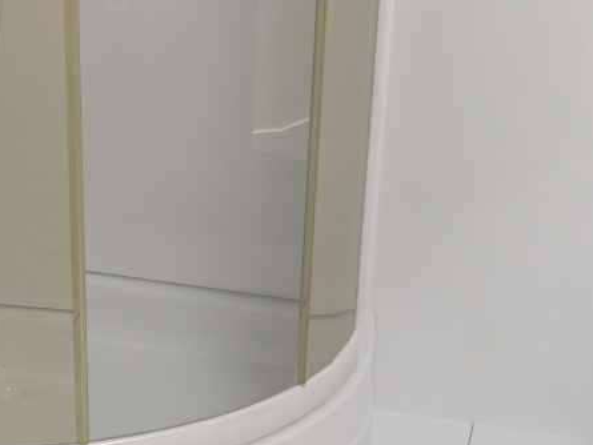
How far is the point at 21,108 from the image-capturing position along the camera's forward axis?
165cm

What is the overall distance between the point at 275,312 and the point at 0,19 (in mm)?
1078

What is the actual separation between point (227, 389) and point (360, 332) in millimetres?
335

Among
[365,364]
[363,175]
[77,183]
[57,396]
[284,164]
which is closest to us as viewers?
[77,183]

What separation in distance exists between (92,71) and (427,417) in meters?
1.02

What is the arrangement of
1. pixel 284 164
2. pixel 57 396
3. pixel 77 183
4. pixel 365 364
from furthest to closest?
pixel 284 164 → pixel 365 364 → pixel 57 396 → pixel 77 183

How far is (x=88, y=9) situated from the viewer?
246 cm

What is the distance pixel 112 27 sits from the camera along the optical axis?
8.07 feet

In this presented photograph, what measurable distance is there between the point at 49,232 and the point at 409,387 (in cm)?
110

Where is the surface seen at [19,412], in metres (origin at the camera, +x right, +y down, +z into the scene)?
(-0.41, 0.28, 1.80)

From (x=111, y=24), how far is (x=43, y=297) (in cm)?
87

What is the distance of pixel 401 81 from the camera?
237 cm

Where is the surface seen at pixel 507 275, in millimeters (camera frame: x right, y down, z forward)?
(439, 109, 2442)

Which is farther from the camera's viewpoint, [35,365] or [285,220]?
[285,220]

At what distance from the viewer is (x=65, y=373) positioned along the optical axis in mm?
1791

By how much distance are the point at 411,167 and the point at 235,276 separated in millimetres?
458

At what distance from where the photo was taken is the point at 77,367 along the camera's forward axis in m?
1.79

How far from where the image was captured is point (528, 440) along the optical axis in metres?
2.51

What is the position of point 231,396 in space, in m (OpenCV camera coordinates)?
(-0.13, 0.35, 2.41)

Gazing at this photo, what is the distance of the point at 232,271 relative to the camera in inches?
101

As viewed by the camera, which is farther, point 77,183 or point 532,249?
point 532,249

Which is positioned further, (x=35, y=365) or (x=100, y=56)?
(x=100, y=56)

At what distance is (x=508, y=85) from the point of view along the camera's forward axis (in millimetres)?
2317
